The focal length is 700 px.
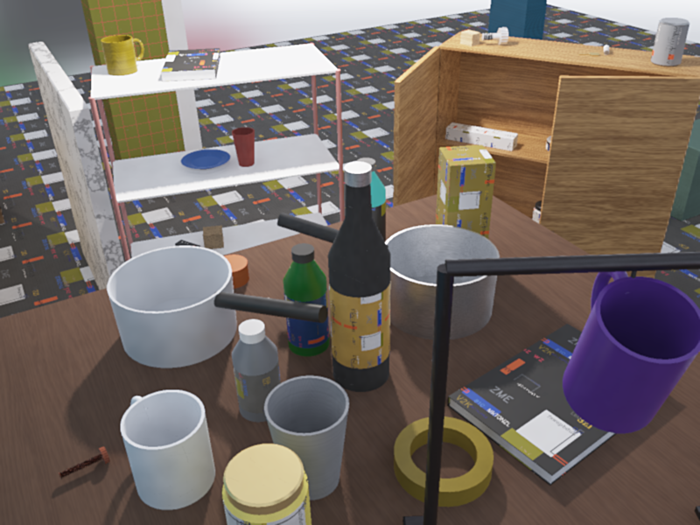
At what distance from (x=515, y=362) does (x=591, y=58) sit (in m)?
1.267

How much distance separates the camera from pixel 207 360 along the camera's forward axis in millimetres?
966

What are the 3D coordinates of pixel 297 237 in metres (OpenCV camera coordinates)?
(-0.093, -0.045, 1.250)

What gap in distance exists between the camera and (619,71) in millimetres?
1994

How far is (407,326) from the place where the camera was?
1002 mm

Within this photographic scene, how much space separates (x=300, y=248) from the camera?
2.995ft

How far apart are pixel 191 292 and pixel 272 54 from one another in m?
1.161

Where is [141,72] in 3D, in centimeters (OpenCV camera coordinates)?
(-57.6, -52.5, 192.2)

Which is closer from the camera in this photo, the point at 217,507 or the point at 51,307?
the point at 217,507

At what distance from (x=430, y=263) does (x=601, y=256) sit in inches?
25.56

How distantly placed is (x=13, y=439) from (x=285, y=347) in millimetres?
360

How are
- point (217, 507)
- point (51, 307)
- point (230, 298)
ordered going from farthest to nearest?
point (51, 307), point (230, 298), point (217, 507)

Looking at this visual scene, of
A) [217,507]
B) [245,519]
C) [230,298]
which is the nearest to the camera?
[245,519]

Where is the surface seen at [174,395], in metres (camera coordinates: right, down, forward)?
(-0.197, 0.149, 0.780)

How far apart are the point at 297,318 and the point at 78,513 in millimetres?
327

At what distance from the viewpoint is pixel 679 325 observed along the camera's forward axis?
480mm

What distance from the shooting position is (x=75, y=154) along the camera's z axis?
1964mm

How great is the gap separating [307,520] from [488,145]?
1.665 m

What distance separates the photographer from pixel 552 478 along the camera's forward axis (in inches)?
30.39

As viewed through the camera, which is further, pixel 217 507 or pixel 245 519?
pixel 217 507

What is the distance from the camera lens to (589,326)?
471 millimetres

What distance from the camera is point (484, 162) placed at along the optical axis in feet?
3.453
